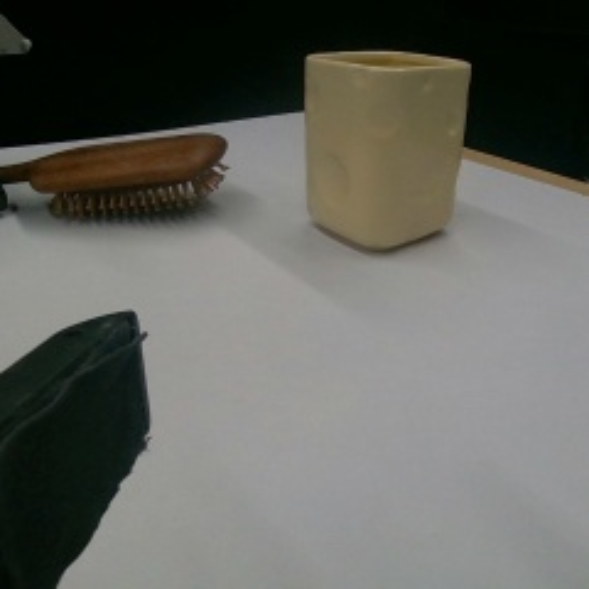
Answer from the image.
The breadth of the cup is about ten centimetres.
When the hairbrush and the cup are compared by camera distance, the farther is the hairbrush.
